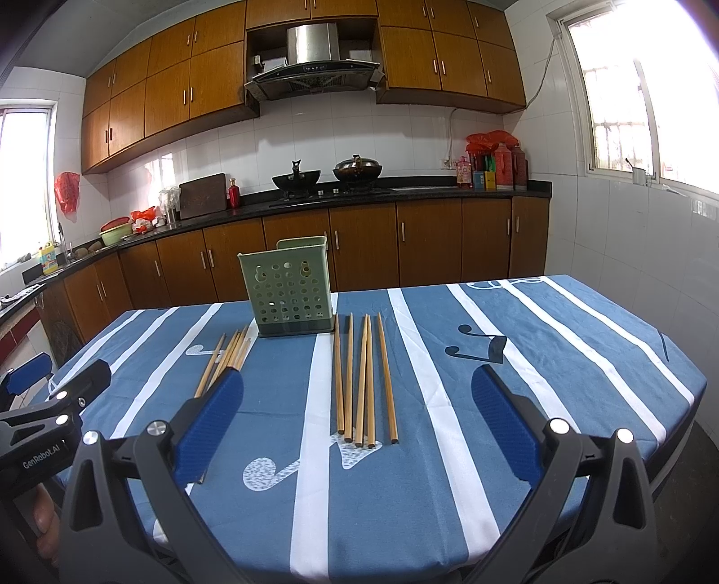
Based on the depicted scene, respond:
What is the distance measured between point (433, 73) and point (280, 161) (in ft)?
4.223

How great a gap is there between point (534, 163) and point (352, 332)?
6.889 ft

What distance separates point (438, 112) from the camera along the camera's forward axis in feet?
5.903

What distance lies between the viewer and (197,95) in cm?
124.5

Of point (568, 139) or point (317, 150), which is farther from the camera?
point (317, 150)

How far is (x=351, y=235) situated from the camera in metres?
1.546

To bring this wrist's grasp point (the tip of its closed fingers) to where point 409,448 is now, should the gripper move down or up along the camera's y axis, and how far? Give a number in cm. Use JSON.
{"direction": "down", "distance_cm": 11.0}

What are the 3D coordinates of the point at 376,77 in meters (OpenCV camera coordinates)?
(0.125, -1.465, 1.461)

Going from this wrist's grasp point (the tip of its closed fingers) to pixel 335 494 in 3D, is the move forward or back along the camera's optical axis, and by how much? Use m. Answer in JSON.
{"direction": "forward", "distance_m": 0.058}

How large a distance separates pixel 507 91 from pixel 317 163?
1.588 metres

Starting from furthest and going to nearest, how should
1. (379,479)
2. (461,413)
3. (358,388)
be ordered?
1. (358,388)
2. (461,413)
3. (379,479)

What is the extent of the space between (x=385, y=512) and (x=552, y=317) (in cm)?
43.7

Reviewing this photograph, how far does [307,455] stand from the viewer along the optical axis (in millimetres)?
227

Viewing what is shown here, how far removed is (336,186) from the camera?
1.842 m

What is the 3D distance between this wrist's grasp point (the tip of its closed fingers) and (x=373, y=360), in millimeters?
241

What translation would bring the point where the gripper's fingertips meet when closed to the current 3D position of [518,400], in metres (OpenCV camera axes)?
(0.054, 0.001, -0.051)

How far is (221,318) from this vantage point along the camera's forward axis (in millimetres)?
514

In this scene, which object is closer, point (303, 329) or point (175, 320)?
point (303, 329)

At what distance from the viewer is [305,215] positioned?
4.841 feet

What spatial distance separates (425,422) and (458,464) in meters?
0.061

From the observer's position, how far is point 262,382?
0.331 meters

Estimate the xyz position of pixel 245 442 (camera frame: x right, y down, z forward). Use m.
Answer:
(-0.118, 0.155, 0.239)

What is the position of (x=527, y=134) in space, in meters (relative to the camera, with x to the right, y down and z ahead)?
(1.323, -1.242, 1.600)

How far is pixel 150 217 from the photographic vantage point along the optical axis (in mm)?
1738

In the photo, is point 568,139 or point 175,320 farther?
point 568,139

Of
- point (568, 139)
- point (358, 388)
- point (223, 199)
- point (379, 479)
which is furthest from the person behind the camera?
point (223, 199)

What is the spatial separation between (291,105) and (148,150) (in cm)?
126.5
